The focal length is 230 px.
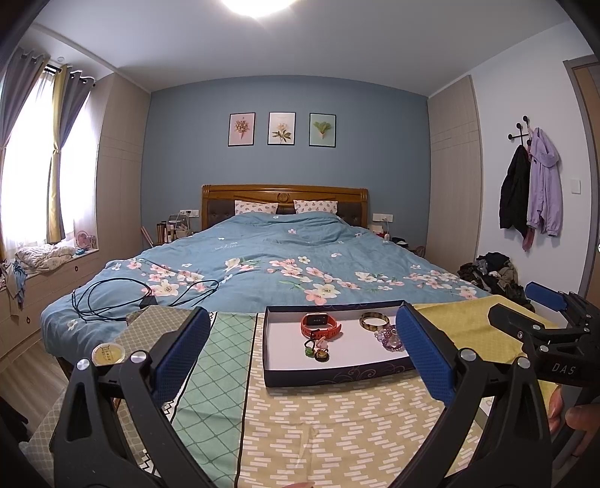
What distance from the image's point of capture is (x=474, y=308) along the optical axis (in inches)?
17.65

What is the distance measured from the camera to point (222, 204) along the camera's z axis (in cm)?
234.5

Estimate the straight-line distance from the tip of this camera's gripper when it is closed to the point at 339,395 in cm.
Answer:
20.7

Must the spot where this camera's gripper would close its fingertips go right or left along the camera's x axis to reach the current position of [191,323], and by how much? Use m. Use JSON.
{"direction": "left", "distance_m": 0.050}

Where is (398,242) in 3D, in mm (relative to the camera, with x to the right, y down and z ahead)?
(1102, 4, 2505)

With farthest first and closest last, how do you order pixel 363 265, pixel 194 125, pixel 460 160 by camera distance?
pixel 194 125 → pixel 460 160 → pixel 363 265

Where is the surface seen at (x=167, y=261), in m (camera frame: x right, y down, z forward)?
(-0.697, 0.099, 1.049)

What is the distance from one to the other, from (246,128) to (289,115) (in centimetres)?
49.8

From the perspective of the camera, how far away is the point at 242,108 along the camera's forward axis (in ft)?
7.432

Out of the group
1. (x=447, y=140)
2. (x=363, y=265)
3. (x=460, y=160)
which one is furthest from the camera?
(x=447, y=140)

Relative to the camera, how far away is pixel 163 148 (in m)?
2.293

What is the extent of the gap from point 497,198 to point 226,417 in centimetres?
222.5

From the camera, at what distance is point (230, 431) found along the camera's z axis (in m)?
0.178

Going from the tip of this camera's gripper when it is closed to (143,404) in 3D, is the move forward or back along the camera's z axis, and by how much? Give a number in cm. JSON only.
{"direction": "back", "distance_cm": 9.0}

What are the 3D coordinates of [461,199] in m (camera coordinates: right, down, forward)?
(1.634, -0.432, 1.943)

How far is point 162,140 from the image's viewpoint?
7.455 ft

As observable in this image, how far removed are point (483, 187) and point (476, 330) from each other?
1.922 meters

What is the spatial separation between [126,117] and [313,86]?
223.0 cm

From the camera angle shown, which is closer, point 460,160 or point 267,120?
point 460,160

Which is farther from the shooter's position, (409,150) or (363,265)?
(409,150)

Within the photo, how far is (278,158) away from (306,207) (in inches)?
25.78

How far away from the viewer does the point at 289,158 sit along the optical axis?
240.2 cm

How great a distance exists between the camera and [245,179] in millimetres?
2422

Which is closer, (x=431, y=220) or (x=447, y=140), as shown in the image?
(x=447, y=140)

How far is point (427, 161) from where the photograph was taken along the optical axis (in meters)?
2.465

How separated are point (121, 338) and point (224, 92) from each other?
2796 millimetres

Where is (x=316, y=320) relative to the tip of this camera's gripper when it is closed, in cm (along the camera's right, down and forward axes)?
(2.7, 11.4, 29.1)
